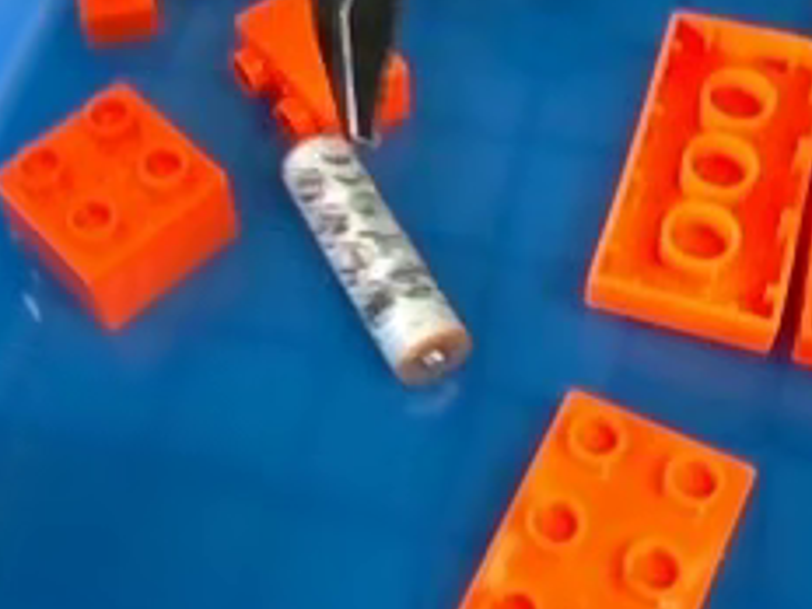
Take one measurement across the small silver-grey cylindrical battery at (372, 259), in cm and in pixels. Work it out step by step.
Real size ≈ 4.7 cm
Edges: (302, 146), (446, 377)
Apparent size = √((446 - 302)² + (377 - 146)²) = 272 px
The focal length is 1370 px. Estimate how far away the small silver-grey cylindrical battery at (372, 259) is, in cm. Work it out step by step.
Distance from the camera = focal length × real size / apparent size = 1370 × 4.7 / 272 = 23.7 cm
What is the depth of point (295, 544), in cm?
21.2
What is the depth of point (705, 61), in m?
0.24
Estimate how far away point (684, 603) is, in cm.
18.7
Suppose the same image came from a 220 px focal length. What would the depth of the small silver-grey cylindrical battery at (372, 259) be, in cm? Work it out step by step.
Distance from the camera = focal length × real size / apparent size = 220 × 4.7 / 272 = 3.8 cm
